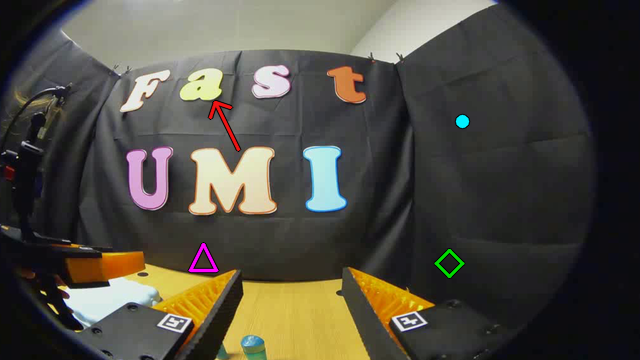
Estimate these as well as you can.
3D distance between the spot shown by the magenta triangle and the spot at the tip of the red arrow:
93.4 cm
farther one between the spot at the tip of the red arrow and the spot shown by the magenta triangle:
the spot at the tip of the red arrow
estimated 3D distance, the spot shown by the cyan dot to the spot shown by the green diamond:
68.1 cm
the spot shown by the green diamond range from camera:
64.3 cm
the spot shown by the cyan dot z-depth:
71.0 cm
